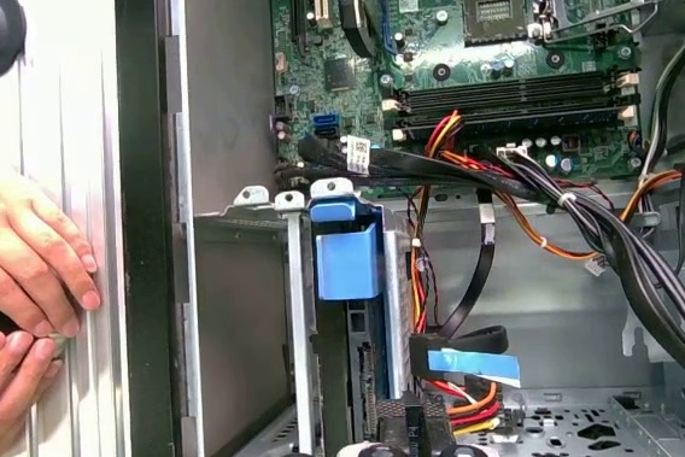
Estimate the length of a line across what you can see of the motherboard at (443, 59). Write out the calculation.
Actual size ≈ 24.4 cm
Edges: (275, 59), (637, 59)
Size in the image = 637 − 275 = 362 px
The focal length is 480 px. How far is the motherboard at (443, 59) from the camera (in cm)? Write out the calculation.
Depth = focal length × actual size / size in the image = 480 × 24.4 / 362 = 32.4 cm
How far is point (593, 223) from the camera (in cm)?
24.3
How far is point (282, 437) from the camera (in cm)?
24.5
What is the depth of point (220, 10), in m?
0.27
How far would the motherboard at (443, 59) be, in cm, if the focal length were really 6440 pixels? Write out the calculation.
Depth = focal length × actual size / size in the image = 6440 × 24.4 / 362 = 434.1 cm
